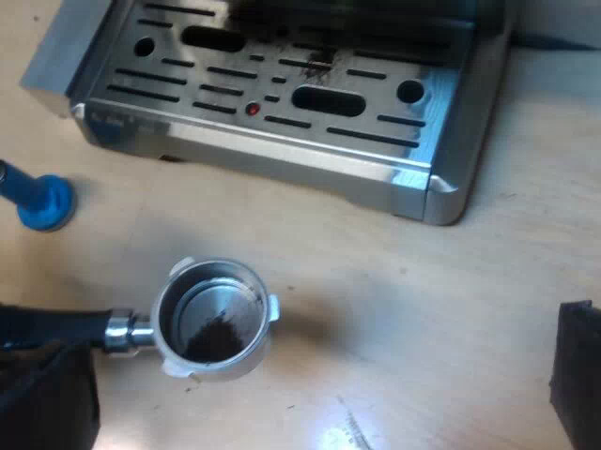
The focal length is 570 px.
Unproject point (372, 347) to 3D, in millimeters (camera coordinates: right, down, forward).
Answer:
(45, 80, 408)

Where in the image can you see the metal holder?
(214,319)

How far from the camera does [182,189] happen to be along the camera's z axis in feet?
1.593

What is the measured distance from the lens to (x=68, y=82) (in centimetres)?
48.4

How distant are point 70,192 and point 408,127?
0.968 ft

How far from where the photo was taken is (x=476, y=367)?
389 millimetres

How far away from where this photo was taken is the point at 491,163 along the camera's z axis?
0.433m

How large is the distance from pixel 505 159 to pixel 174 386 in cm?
30.1

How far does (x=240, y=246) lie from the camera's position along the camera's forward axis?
1.498 ft

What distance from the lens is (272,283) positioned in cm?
44.0

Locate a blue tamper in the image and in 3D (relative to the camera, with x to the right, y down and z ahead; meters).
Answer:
(42, 202), at (-0.222, -0.028, 0.482)

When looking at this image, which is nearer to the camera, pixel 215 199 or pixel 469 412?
pixel 469 412

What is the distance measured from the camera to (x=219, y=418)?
1.363 feet

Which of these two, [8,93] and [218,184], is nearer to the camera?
[218,184]

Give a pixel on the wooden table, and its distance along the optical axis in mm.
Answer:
(452, 309), 405 mm

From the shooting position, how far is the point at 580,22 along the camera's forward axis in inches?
16.60

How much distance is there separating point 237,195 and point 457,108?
0.187m

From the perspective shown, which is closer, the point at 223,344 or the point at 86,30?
the point at 223,344

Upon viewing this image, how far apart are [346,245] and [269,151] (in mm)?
92

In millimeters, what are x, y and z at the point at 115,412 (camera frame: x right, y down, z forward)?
(-145, 134, 435)
